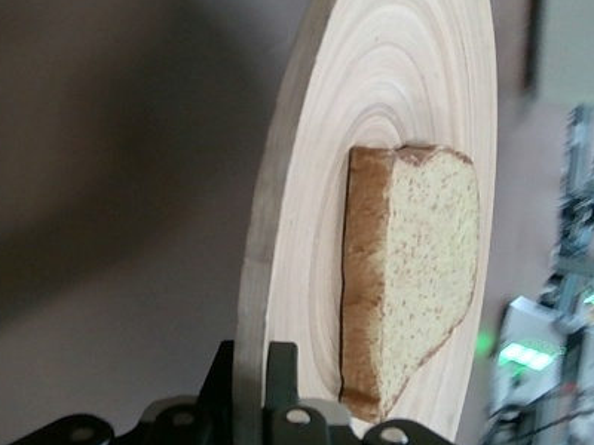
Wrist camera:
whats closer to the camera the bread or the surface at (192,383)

the bread

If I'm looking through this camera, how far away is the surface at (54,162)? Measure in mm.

217 mm

